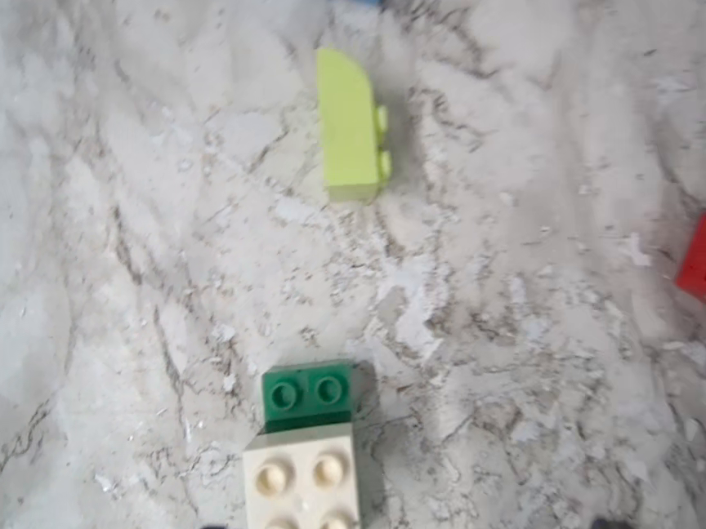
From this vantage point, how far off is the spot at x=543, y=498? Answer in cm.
roughly 21.7 centimetres
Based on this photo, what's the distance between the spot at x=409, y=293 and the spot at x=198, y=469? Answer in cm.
roughly 10.4 centimetres
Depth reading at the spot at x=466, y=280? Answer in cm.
roughly 22.3 centimetres
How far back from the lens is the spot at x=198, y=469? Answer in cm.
roughly 22.0 centimetres
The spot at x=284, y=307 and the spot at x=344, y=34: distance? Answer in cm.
roughly 10.9 centimetres
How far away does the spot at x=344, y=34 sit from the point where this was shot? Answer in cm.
roughly 23.0 centimetres
